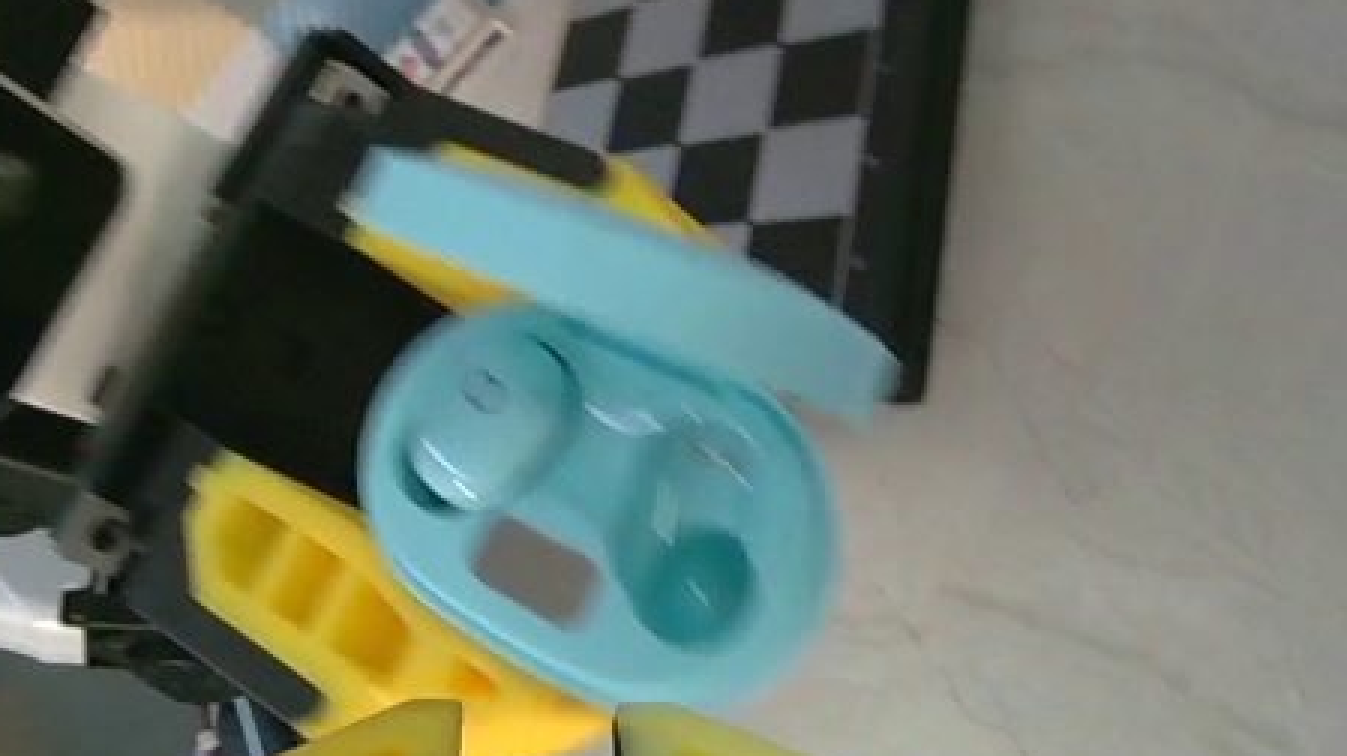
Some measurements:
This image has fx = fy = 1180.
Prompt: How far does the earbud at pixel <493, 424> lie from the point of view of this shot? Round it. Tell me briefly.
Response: Approximately 14 centimeters.

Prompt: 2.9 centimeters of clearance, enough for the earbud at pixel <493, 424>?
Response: Yes

